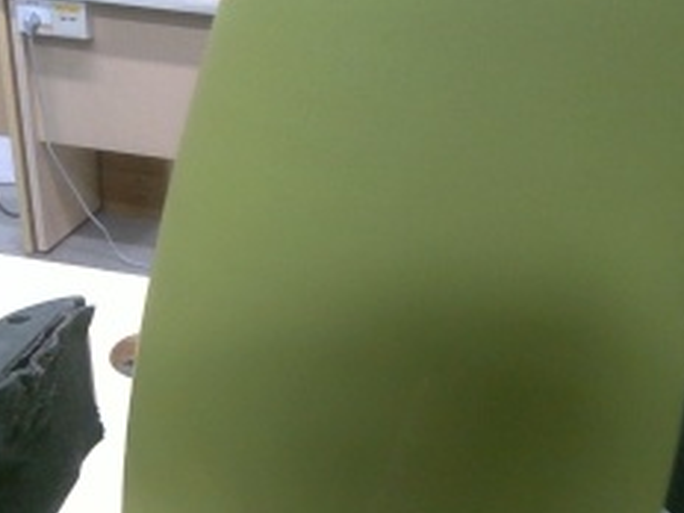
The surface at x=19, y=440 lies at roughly 6.9 centimetres from the camera.
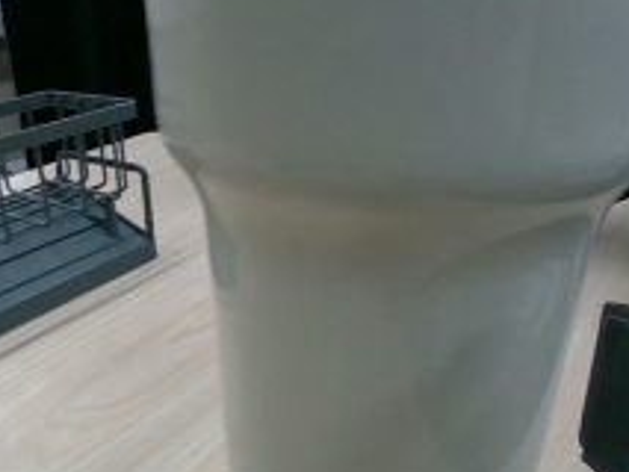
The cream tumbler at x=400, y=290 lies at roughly 10.9 centimetres from the camera.
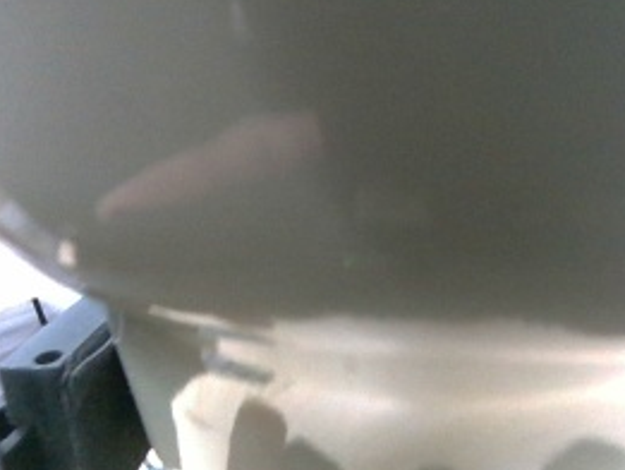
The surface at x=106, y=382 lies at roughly 7.6 centimetres from the camera.
